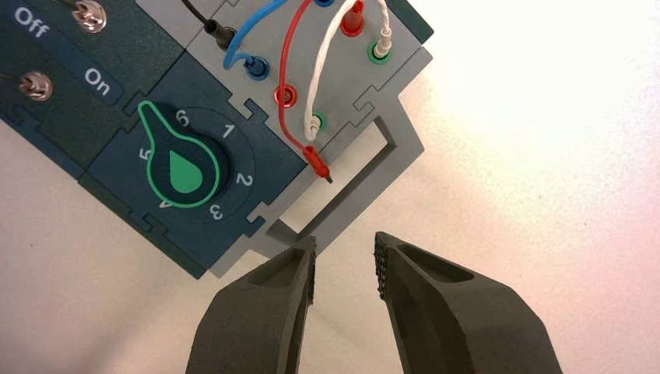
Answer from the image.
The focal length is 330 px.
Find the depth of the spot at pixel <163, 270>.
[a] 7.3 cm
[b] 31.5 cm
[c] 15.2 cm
[b] 31.5 cm
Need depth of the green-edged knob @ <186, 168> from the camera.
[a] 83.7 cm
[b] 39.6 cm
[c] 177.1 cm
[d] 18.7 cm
[d] 18.7 cm
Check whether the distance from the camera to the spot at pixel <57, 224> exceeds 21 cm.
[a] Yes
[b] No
[a] Yes
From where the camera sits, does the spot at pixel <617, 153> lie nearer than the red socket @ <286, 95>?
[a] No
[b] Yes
[a] No
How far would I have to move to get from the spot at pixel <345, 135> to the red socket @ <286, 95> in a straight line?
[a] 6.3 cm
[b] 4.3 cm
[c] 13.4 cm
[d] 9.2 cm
[b] 4.3 cm
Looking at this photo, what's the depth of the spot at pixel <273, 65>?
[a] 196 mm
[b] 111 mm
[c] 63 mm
[a] 196 mm
